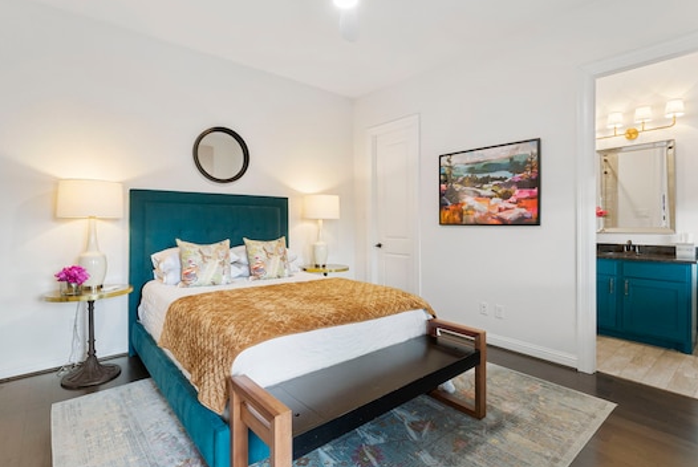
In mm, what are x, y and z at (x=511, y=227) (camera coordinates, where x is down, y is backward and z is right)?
(-58, -3290, 1456)

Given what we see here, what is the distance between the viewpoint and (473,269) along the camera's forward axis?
11.8ft

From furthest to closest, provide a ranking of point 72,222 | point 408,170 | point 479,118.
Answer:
point 408,170 → point 479,118 → point 72,222

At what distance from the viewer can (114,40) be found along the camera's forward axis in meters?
3.03

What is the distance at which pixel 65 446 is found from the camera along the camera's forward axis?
6.12 feet

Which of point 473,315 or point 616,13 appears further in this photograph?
point 473,315

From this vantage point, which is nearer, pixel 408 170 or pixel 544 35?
pixel 544 35

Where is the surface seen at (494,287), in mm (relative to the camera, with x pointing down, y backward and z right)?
(500, -3439, 1357)

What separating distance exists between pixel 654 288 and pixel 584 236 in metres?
1.25

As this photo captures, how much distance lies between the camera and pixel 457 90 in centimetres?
366

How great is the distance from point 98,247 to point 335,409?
2535 mm

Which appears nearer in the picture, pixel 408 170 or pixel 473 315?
pixel 473 315

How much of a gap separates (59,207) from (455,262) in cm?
347

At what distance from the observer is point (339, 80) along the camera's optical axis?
13.8 ft

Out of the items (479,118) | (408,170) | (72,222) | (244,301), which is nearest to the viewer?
(244,301)

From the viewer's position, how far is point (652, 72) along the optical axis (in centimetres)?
348

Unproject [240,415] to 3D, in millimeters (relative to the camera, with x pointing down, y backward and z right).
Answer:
(775, -1538, -463)

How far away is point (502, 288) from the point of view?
3376 mm

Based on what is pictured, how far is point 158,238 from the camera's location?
10.8ft

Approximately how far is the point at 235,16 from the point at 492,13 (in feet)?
6.79

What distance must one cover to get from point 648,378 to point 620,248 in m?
1.70

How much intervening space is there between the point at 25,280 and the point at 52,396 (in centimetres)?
92

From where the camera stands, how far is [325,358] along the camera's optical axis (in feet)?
6.34
